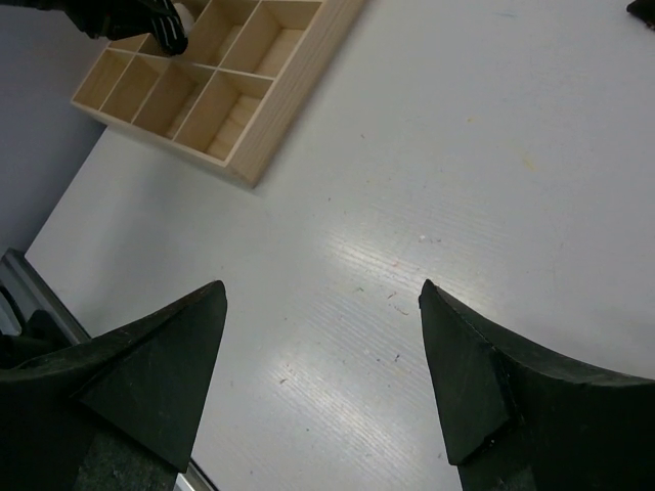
please estimate depth for the spot at <13, 378>
Answer in a sentence. Answer: Relative to the camera, the spot at <13, 378> sits at a depth of 6 centimetres.
ok so the spot at <75, 373> and the spot at <366, 449>, which one is further away from the camera in this shot
Answer in a sentence. Answer: Seen from the camera, of the spot at <75, 373> and the spot at <366, 449> the further one is the spot at <366, 449>.
Is the spot at <583, 117> more in the foreground than the spot at <401, 21>? Answer: yep
